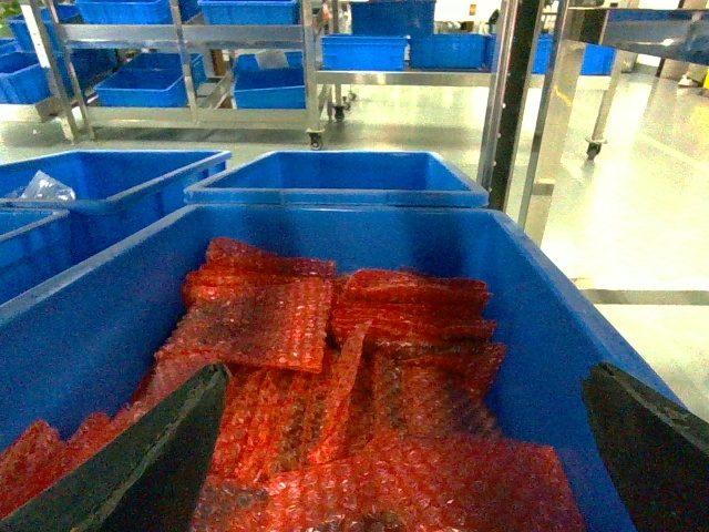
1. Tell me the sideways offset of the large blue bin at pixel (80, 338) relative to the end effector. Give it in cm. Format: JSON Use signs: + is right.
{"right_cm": -20.3}
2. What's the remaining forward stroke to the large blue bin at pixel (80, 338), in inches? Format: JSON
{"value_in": 6.3}
